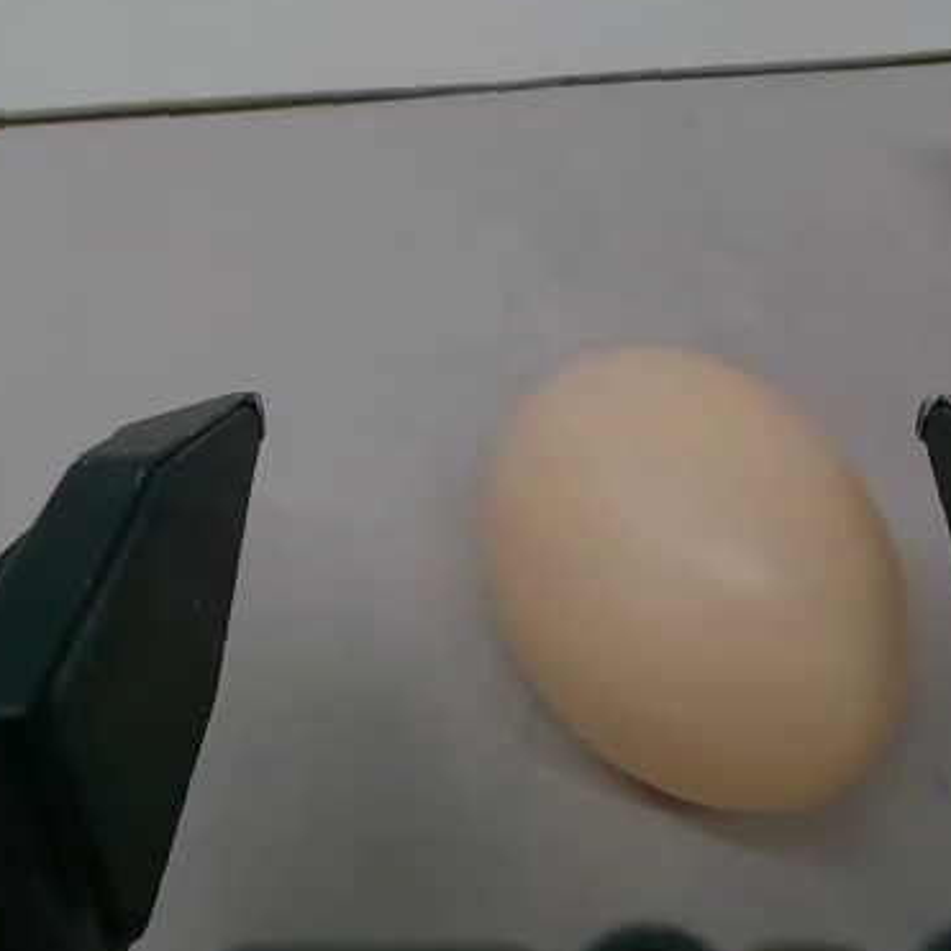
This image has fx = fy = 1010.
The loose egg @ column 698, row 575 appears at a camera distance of nine centimetres.
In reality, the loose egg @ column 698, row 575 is four centimetres wide.
